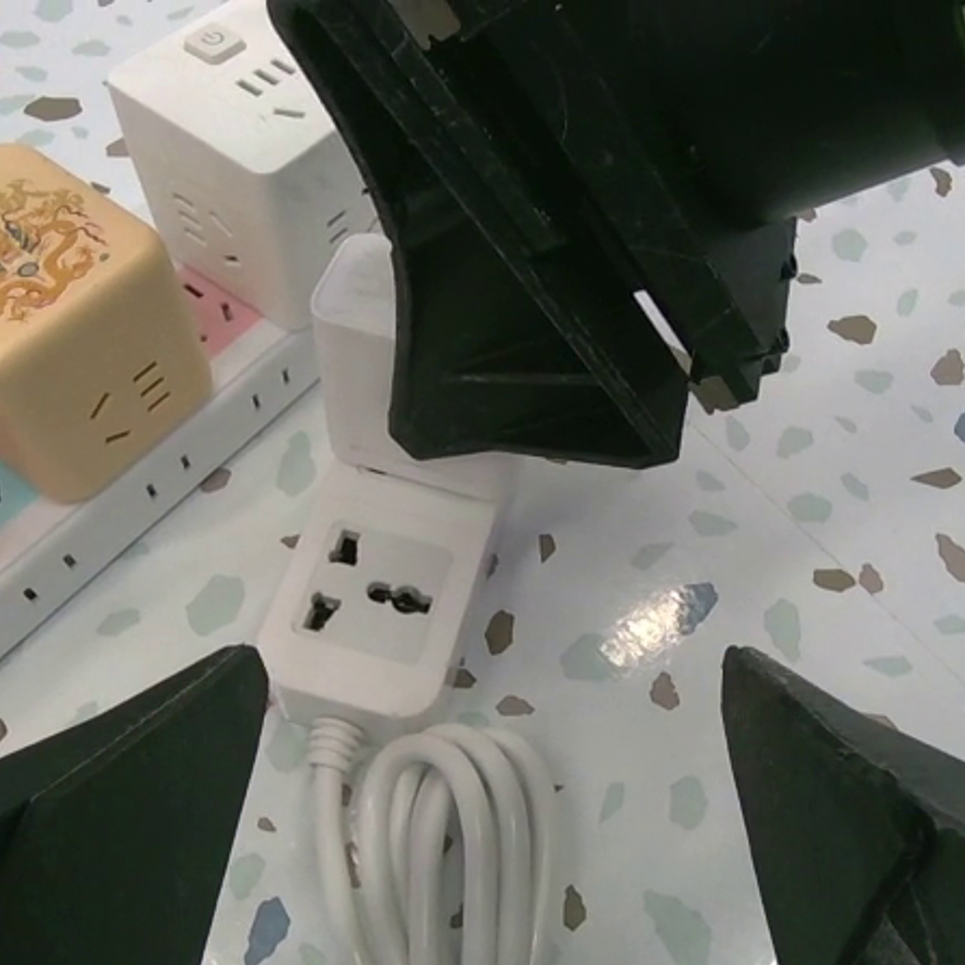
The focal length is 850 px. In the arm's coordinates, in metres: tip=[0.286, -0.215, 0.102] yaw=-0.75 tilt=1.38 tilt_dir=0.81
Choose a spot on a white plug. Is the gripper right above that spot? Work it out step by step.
White plug: pixel (373, 604)
Where the gripper would land: (482, 761)
Gap right in the image ~ -0.030 m
Gap up in the image ~ 0.039 m
Image right, in the arm's axes = (cos(yaw), sin(yaw)) = (cos(-0.75), sin(-0.75)) = (0.732, -0.682)
Image up, in the arm's axes = (-sin(yaw), cos(yaw)) = (0.682, 0.732)
Move = gap right * image right + gap up * image up = -0.030 * (0.732, -0.682) + 0.039 * (0.682, 0.732) = (0.005, 0.049) m
New position = tip + move = (0.286, -0.215) + (0.005, 0.049) = (0.291, -0.166) m
Length of the move = sqrt(0.005**2 + 0.049**2) = 0.049 m
Lined up (within 0.02 m)? 0.049 >= 0.02, so no
